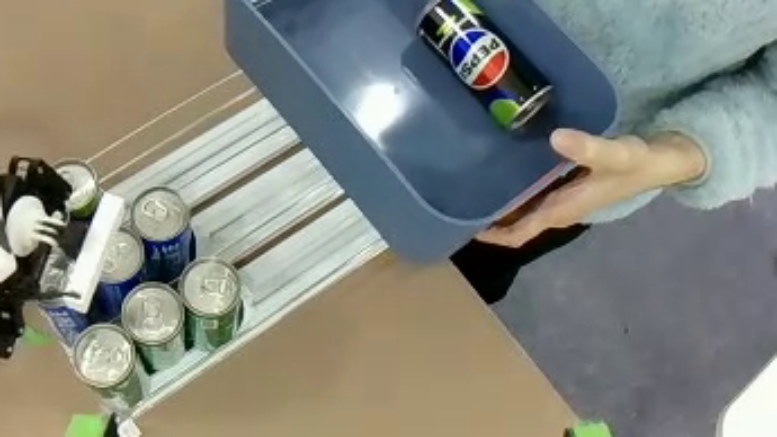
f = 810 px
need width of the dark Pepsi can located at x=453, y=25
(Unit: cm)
My estimate is 5.1 centimetres.
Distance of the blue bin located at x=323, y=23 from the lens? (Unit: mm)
The camera is 730 millimetres from the blue bin located at x=323, y=23.
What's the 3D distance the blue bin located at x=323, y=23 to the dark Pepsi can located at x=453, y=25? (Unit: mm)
Best guess: 122 millimetres.
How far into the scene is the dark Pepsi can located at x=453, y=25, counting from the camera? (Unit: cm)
Around 68.6 centimetres.
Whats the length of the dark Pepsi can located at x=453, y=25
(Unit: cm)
Around 13.0 centimetres, longest side.
